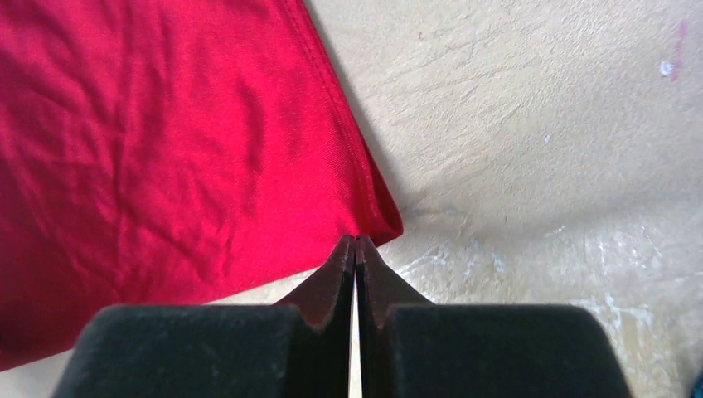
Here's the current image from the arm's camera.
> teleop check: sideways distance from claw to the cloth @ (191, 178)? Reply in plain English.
The lateral offset of the cloth from the gripper fingertips is 9.0 centimeters left.
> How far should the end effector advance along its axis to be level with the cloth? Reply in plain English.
The remaining forward travel before the fingers are even with the cloth is 5.2 centimeters.
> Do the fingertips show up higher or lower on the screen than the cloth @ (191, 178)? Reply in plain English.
The fingertips are lower in the frame.
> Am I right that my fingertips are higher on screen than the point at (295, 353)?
Yes.
